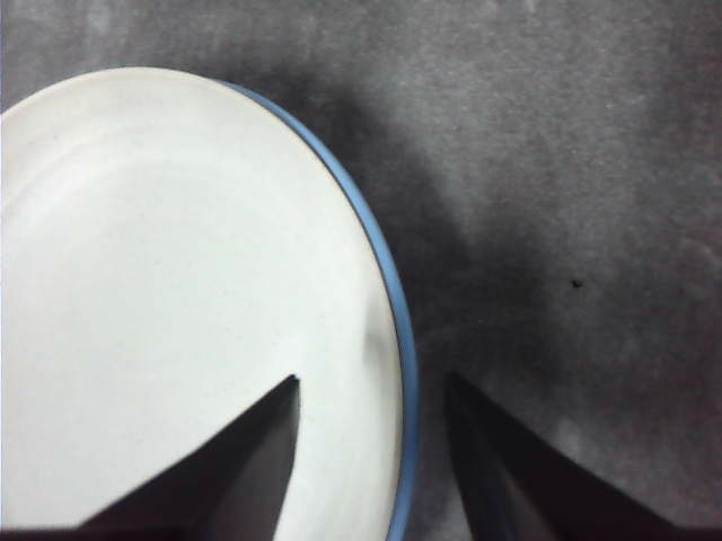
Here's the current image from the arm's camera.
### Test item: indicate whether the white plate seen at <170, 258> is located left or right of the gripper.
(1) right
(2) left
2

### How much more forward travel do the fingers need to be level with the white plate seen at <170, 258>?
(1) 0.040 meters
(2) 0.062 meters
2

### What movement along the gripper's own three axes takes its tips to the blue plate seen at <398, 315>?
right 0.006 meters / up 0.018 meters / forward 0.005 meters

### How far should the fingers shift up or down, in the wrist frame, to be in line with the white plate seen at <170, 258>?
up 0.011 meters

